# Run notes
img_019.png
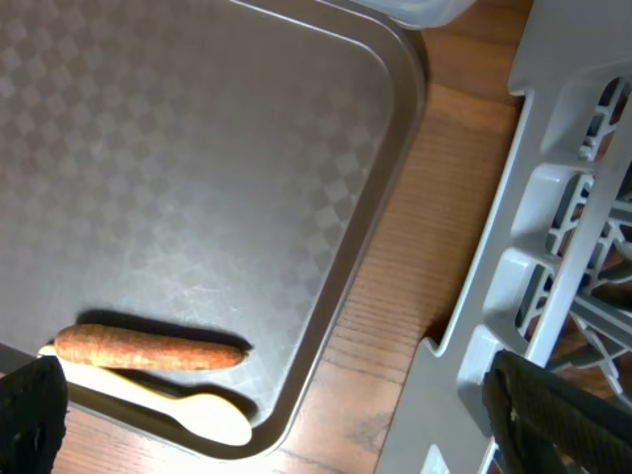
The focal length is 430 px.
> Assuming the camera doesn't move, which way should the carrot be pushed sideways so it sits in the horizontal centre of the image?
Right
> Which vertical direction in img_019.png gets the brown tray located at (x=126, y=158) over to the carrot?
Down
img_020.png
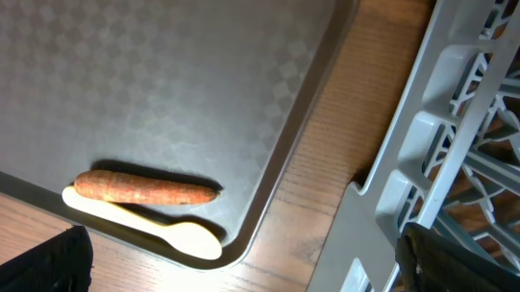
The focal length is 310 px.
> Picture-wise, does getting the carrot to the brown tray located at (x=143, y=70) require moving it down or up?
Up
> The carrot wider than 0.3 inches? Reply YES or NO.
YES
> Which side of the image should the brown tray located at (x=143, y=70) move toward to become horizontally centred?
Right
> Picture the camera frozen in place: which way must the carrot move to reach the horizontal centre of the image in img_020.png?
Right
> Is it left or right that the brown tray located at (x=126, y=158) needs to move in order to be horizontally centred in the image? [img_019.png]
Right
